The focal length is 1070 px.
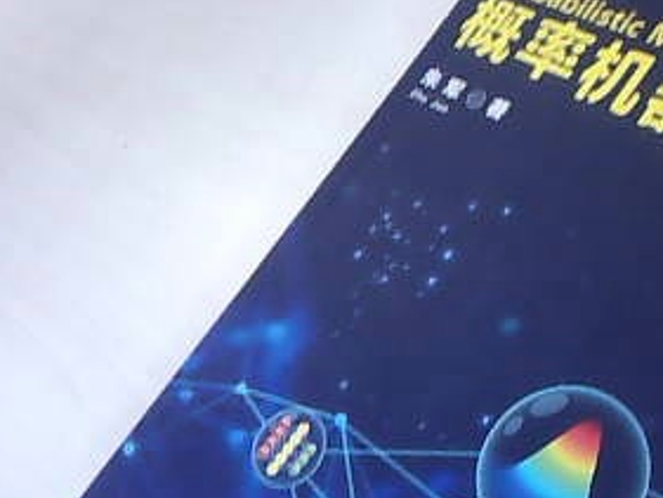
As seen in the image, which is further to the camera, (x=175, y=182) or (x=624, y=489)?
(x=175, y=182)

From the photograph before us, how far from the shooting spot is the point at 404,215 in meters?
0.338

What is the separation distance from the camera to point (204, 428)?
1.114 feet

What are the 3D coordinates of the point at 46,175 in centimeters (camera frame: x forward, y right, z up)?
(44.3, -11.1, 2.8)

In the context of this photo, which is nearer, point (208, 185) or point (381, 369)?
point (381, 369)

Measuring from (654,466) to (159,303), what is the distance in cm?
19.0

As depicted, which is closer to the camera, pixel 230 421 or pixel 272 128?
pixel 230 421

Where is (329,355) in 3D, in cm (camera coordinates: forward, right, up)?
(32.7, -0.1, -3.2)

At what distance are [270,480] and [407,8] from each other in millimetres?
181

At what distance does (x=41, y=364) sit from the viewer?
39.7cm

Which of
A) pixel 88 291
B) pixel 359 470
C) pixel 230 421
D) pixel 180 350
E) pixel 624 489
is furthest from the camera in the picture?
pixel 88 291

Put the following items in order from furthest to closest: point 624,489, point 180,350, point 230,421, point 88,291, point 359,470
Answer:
point 88,291, point 180,350, point 230,421, point 359,470, point 624,489

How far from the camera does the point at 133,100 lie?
44.1cm

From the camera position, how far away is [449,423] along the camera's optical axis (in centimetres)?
29.7

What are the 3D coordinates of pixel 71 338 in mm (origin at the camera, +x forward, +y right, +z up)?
(396, -93, -33)

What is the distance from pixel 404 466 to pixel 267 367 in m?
0.062

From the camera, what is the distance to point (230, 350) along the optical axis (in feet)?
1.144

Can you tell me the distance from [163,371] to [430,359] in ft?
0.344

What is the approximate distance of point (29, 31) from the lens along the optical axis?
0.489 meters

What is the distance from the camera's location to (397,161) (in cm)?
34.9

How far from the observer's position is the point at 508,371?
0.295 metres

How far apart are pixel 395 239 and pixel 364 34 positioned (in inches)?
3.94
